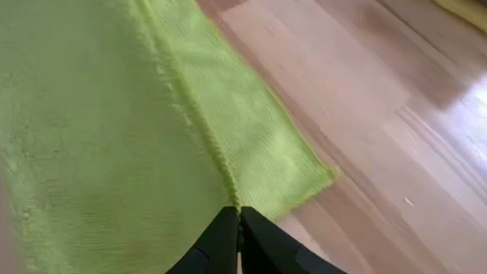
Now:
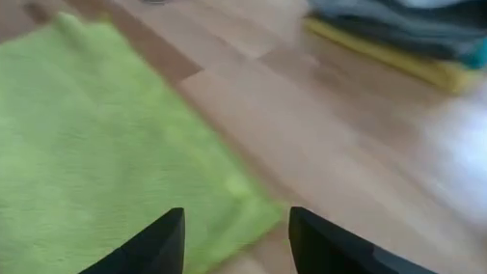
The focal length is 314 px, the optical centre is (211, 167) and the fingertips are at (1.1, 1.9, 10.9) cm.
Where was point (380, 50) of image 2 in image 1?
out of view
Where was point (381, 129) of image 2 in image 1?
[434, 89]
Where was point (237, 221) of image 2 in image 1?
[285, 181]
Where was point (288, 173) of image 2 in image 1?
[339, 134]
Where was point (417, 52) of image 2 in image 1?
out of view
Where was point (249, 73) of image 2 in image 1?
[298, 10]
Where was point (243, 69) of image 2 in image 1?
[292, 5]
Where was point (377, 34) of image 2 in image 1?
out of view
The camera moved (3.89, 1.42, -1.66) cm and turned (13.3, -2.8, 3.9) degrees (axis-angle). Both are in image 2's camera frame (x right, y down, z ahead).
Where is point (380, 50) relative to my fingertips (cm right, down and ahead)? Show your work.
In image 1: out of view, so can't triangulate
Depth ≈ 28.5 cm
Right of the camera ≈ 15.5 cm
Down from the camera ≈ -10.7 cm
From the fingertips = (right, down, depth) - fingertips = (15.5, -10.7, 28.5) - (1.1, 1.9, 10.9) = (14.4, -12.6, 17.6) cm
Between the fingers? no
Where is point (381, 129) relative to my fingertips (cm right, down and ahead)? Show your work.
In image 1: (434, 89)
Lens distortion: small
With the camera's turn undone = (434, 89) rotated by (-13.3, 2.8, -3.9) degrees = (446, 147)
Parallax in x = 446 - 381 = 65 px
Pixels from centre = 446 - 211 = 235 px
Depth = (focal length × move right - pixels from centre × move ahead) / parallax = (314 × 3.89 - 235 × (-1.66)) / 65 = (1221.46 - (-390.1)) / 65 = 1611.56 / 65 = 24.8 cm
Right of the camera ≈ 13.6 cm
Down from the camera ≈ -3.0 cm
From the fingertips = (right, down, depth) - fingertips = (13.6, -3.0, 24.8) - (1.1, 1.9, 10.9) = (12.5, -4.9, 13.9) cm
Between the fingers? no
